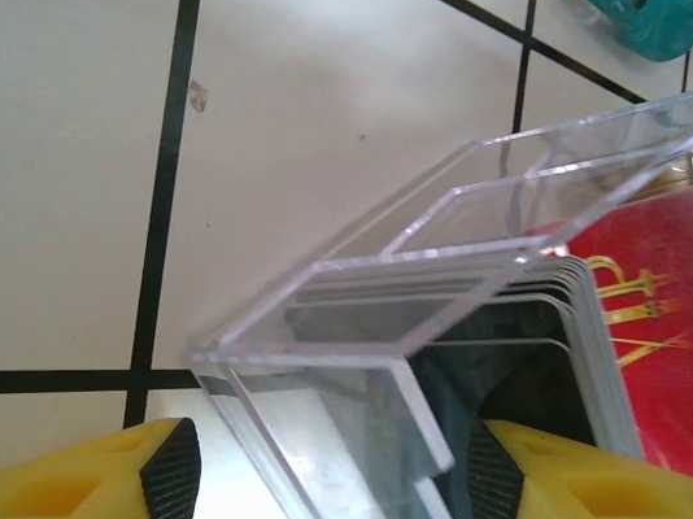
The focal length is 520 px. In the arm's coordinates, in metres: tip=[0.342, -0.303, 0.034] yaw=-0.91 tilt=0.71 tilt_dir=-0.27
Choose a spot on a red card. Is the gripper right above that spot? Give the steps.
Red card: pixel (663, 258)
Where the gripper would land: (272, 406)
Offset right in the image ≈ 0.055 m
Offset up in the image ≈ 0.033 m
Image right, in the arm's axes = (cos(yaw), sin(yaw)) = (cos(-0.91), sin(-0.91)) = (0.614, -0.790)
Image up, in the arm's axes = (-sin(yaw), cos(yaw)) = (0.790, 0.614)
Move = offset right × image right + offset up × image up = 0.055 × (0.614, -0.790) + 0.033 × (0.790, 0.614) = (0.060, -0.023) m
Goal = tip + move = (0.342, -0.303) + (0.060, -0.023) = (0.402, -0.326) m
Distance to move = √(0.060² + (-0.023)²) = 0.064 m
Lined up (within 0.02 m)? 0.064 ≥ 0.02, so no
